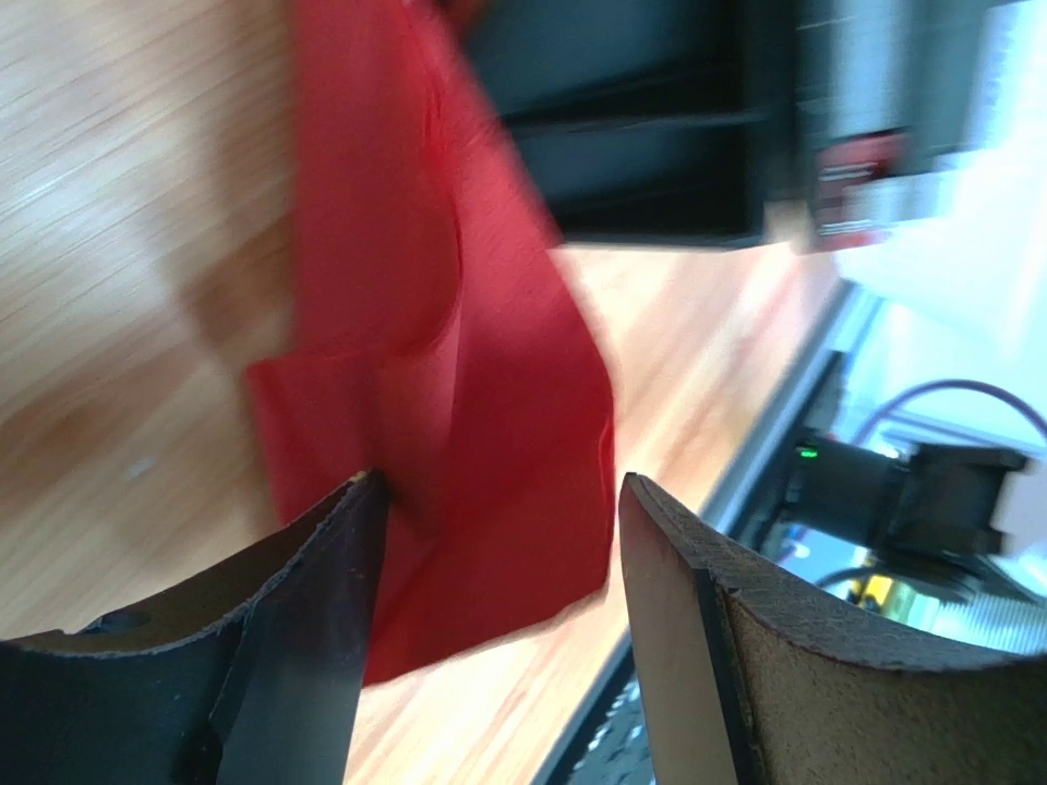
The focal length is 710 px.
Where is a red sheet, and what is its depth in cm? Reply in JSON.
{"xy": [438, 383], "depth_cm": 12.6}
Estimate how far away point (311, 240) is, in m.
0.138
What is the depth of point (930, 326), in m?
0.692
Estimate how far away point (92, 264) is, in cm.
11.3
